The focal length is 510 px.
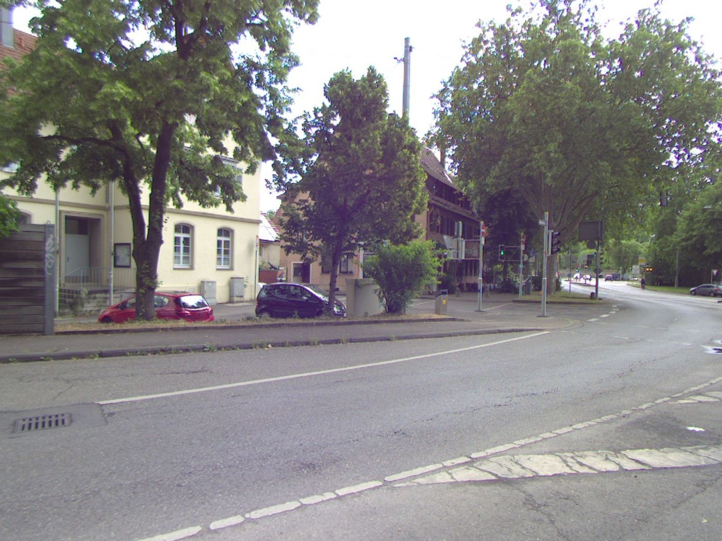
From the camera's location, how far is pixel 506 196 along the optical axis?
41124mm

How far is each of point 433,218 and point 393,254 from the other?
930 inches

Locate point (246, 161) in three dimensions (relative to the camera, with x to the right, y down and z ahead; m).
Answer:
(-2.93, -2.67, 12.79)

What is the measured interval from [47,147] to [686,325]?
1887 centimetres

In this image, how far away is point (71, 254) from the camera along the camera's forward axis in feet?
76.4

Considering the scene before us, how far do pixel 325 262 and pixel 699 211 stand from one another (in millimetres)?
70052

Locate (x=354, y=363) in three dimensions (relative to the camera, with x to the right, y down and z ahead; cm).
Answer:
(-11, 147, 830)

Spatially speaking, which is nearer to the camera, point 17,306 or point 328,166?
point 17,306

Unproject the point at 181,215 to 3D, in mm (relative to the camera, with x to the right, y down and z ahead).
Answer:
(-8865, -2623, 24618)

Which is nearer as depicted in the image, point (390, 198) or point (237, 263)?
point (390, 198)

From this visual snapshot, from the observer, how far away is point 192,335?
971cm

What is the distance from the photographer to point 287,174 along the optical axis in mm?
15850

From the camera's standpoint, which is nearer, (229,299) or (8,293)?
(8,293)

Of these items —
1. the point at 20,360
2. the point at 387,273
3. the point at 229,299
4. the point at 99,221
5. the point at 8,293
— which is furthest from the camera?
the point at 229,299

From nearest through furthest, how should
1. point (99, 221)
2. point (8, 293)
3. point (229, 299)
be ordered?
point (8, 293)
point (99, 221)
point (229, 299)

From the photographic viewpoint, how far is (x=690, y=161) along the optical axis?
3305 cm

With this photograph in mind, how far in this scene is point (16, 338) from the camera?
334 inches

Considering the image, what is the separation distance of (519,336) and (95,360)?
9525 millimetres

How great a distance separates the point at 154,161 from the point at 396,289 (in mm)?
7728

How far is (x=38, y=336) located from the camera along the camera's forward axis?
8.89m

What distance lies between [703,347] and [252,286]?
22.0 m

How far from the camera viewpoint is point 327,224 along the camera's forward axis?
1481 centimetres

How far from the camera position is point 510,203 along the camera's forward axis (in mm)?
38672
